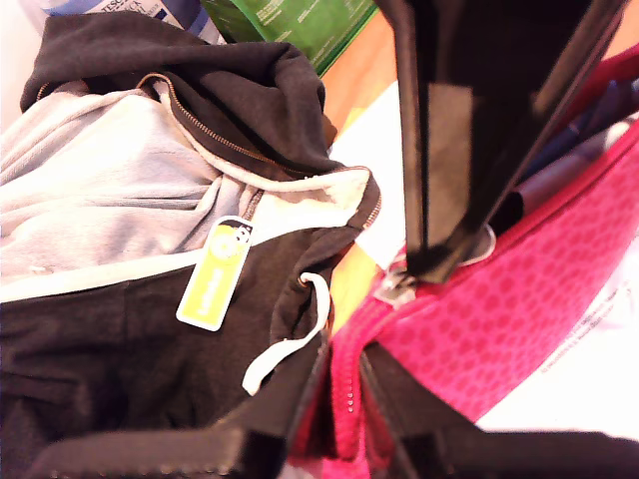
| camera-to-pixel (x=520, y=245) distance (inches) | 5 |
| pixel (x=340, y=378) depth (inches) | 4 |
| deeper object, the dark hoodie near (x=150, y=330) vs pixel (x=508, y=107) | dark hoodie near (x=150, y=330) |
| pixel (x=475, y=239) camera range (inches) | 4 |
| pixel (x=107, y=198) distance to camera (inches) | 14 |
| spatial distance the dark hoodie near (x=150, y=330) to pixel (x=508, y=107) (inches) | 13 |
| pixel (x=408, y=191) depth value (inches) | 4 |
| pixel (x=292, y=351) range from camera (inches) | 13 |
